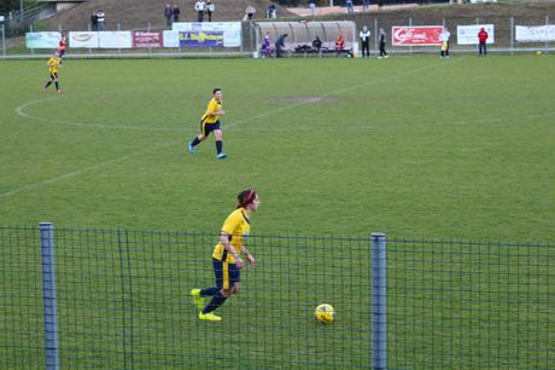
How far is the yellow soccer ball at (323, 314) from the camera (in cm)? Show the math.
Opposite edges: (313, 313), (335, 313)
Real size ≈ 23.7 cm
Size in pixels = 335 − 313 = 22 px
Focal length ≈ 950 px
Distance from the camera = focal length × real size / size in pixels = 950 × 23.7 / 22 = 1023.4 cm
